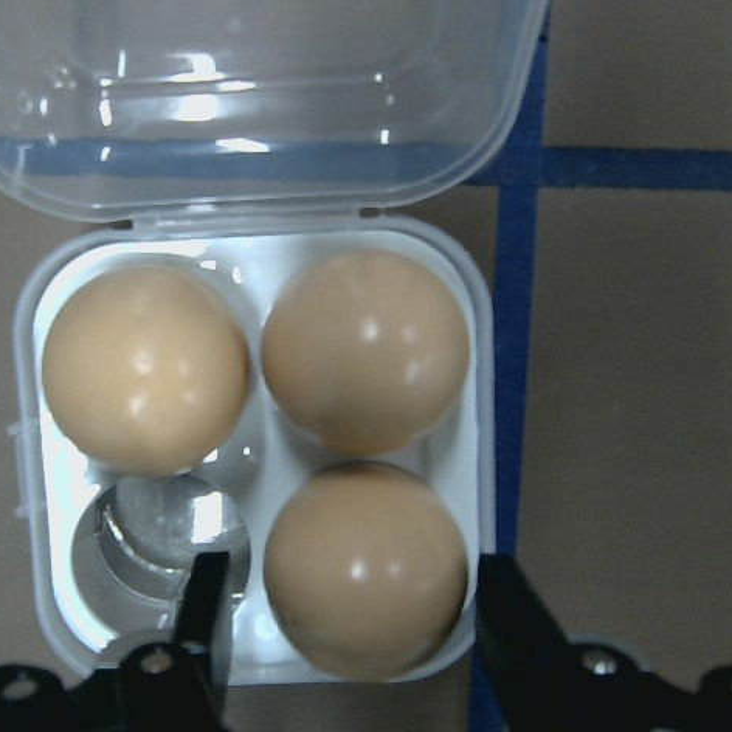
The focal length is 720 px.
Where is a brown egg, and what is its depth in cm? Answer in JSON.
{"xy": [365, 560], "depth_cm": 13.2}
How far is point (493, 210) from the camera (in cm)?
18.3
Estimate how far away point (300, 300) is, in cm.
14.0
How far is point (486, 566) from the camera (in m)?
0.143
